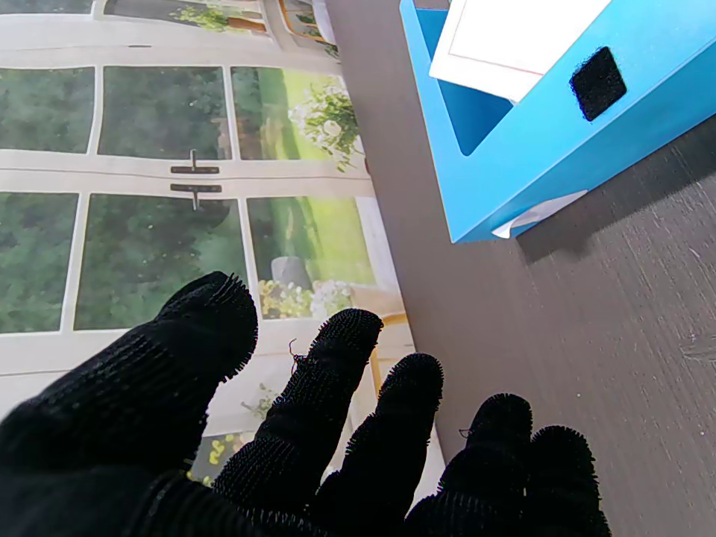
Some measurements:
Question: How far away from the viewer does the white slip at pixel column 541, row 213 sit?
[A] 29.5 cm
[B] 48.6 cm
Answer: A

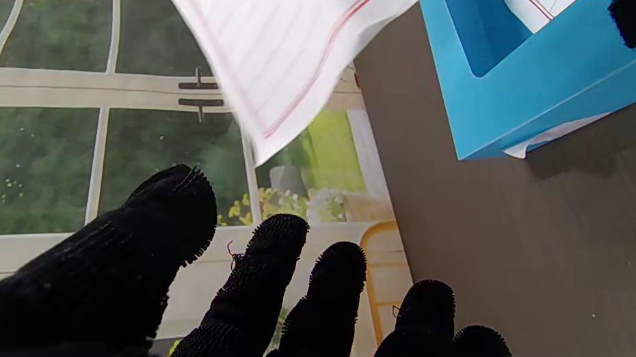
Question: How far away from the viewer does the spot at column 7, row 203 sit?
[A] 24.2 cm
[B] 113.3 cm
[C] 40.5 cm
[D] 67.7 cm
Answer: C

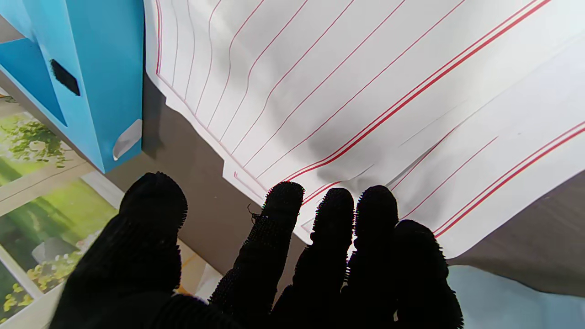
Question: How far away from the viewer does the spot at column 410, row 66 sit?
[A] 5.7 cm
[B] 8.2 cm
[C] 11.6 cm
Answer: C

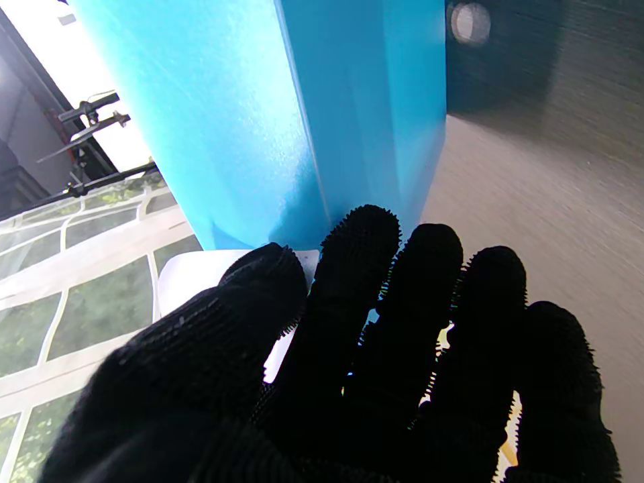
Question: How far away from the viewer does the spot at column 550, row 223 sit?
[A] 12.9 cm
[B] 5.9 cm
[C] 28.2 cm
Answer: C

